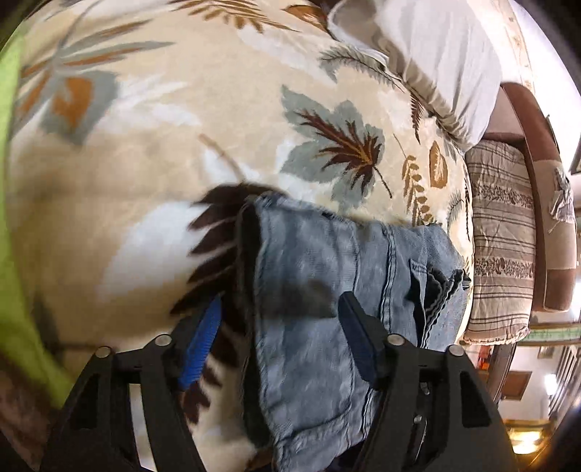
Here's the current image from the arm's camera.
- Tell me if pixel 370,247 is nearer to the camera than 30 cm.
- Yes.
